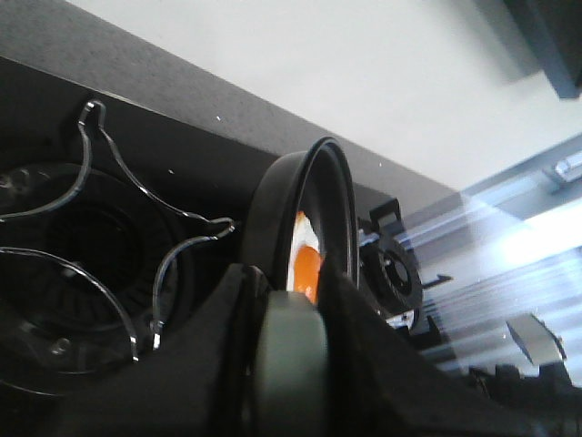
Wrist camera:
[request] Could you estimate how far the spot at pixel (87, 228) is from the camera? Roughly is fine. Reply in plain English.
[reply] The spot at pixel (87, 228) has a depth from the camera of 13 inches.
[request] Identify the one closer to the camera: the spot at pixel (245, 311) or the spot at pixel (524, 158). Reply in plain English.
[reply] Of the spot at pixel (245, 311) and the spot at pixel (524, 158), the lower depth value goes to the spot at pixel (245, 311).
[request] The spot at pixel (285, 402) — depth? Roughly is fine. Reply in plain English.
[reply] The scene depth at the spot at pixel (285, 402) is 3 inches.
